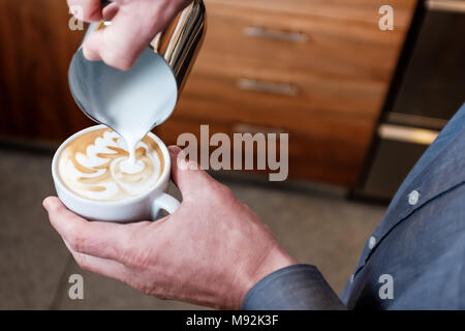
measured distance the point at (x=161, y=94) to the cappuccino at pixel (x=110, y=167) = 97 mm
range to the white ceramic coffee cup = 646 mm
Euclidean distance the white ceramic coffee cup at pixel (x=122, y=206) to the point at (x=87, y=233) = 37 mm
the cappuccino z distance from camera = 693 mm
